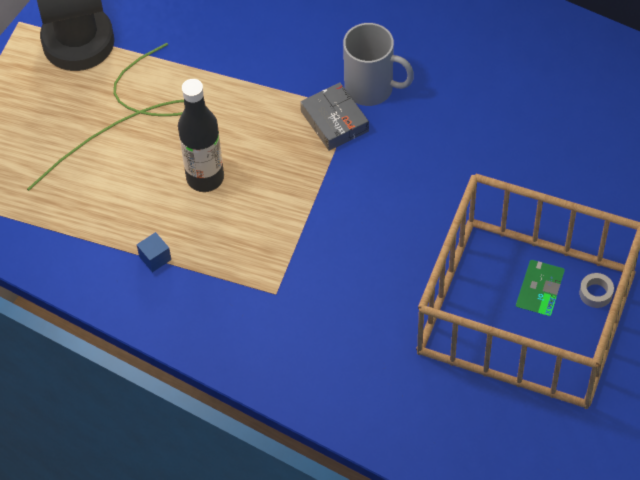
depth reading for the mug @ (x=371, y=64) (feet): 9.0
